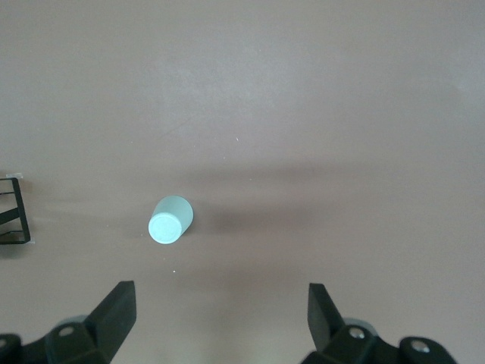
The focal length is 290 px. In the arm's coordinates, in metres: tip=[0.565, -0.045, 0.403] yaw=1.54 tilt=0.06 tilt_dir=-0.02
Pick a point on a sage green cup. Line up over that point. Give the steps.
Sage green cup: at (170, 220)
Where the gripper would land: (236, 177)
Offset right in the picture ~ -0.108 m
Offset up in the picture ~ -0.055 m
Picture right, in the arm's axes = (cos(yaw), sin(yaw)) = (cos(1.54), sin(1.54)) = (0.031, 1.000)
Picture up, in the arm's axes = (-sin(yaw), cos(yaw)) = (-1.000, 0.031)
Move = offset right * picture right + offset up * picture up = -0.108 * (0.031, 1.000) + (-0.055) * (-1.000, 0.031) = (0.052, -0.110) m
Goal = tip + move = (0.565, -0.045) + (0.052, -0.110) = (0.617, -0.155) m
Length of the move = sqrt(0.052**2 + (-0.110)**2) = 0.122 m
Lined up before moving (within 0.02 m)? 0.122 >= 0.02, so no
